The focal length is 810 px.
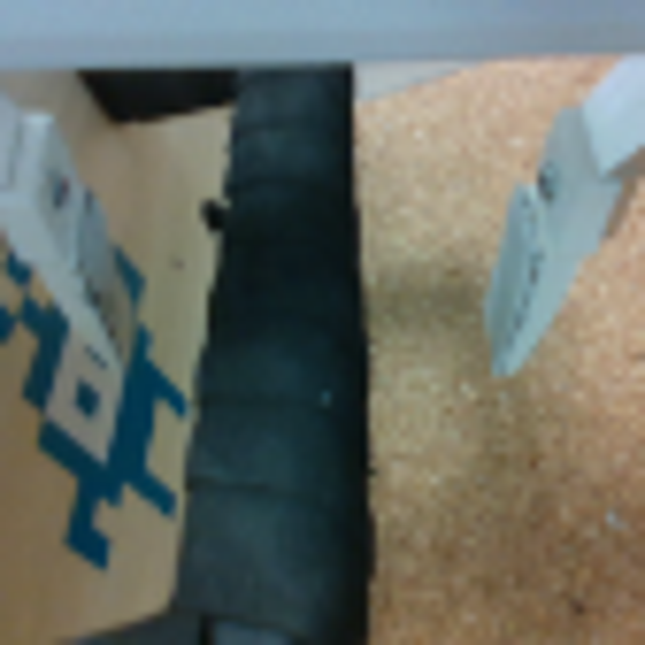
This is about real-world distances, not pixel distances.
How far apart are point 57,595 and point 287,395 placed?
0.088 meters

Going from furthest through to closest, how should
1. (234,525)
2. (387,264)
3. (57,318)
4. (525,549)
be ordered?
(387,264) > (525,549) > (57,318) > (234,525)

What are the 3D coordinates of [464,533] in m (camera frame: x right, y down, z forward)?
(0.046, 0.072, 0.277)

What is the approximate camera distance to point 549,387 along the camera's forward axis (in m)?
0.299

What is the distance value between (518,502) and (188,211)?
15.3 centimetres

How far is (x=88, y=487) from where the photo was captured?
0.197m

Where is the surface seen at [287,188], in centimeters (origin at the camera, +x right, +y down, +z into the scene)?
(-0.9, -2.7, 16.3)

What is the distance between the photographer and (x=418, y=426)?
310 millimetres

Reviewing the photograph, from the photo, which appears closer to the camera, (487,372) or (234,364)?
(234,364)

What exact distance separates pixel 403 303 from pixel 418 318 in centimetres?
1.2

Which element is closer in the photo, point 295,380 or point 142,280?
point 295,380

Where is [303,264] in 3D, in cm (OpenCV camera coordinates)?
(-0.5, -1.1, 14.9)

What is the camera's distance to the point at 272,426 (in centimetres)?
12.5

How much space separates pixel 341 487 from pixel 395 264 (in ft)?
0.820

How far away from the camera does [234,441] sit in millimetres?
125

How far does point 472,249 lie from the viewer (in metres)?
0.354

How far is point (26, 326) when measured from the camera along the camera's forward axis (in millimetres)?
189

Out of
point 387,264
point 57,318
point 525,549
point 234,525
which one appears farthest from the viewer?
point 387,264

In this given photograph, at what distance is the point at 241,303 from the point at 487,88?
0.310 m

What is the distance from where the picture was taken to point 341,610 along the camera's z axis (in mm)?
112

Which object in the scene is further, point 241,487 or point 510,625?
point 510,625

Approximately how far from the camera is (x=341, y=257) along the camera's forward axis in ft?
0.501

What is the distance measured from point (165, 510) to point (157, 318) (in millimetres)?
58
